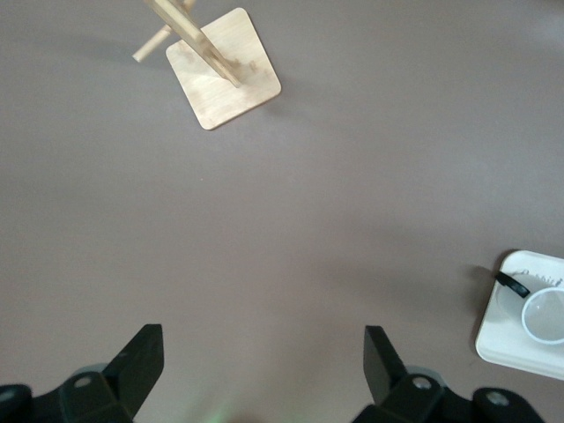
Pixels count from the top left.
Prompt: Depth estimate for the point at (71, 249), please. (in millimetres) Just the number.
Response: 683

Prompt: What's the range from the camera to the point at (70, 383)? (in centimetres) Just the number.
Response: 10.3

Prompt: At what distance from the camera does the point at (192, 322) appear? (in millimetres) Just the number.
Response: 684

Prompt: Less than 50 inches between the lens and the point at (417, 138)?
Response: yes

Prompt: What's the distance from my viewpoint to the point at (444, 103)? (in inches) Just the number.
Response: 23.3

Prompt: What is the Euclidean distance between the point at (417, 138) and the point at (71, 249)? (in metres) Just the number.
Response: 0.701

